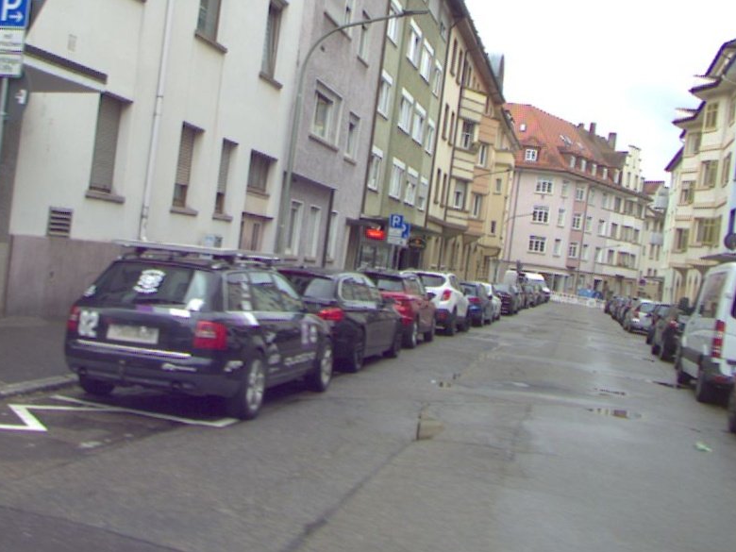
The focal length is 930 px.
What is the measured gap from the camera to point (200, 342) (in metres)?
8.14

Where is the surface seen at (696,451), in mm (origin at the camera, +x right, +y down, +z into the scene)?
(3543, 1859, 11157)

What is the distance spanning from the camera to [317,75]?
963 inches

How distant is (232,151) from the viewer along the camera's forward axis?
20294 mm

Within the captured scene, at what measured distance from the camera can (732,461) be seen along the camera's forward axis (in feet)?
35.5

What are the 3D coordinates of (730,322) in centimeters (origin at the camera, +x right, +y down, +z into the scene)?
(557, 69, 1586)

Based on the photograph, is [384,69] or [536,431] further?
[384,69]

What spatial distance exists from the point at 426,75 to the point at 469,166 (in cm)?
1312

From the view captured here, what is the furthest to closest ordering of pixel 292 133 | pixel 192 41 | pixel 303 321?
pixel 292 133 > pixel 192 41 > pixel 303 321

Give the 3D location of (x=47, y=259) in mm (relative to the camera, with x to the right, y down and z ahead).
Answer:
(-4672, -234, 13046)

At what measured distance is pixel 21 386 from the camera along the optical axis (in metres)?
8.57

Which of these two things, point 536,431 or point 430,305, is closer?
point 536,431

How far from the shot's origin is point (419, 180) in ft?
140

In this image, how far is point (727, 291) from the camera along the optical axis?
16.0 metres

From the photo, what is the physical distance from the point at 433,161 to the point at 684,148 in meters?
30.1

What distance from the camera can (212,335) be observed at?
27.2ft

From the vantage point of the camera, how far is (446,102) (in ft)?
157

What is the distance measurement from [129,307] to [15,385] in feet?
4.67

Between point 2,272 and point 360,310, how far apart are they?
17.2ft

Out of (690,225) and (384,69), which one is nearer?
(384,69)

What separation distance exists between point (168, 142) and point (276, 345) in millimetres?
8261

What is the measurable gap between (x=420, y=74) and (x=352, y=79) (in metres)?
11.9

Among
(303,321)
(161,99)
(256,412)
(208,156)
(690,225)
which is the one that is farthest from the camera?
(690,225)
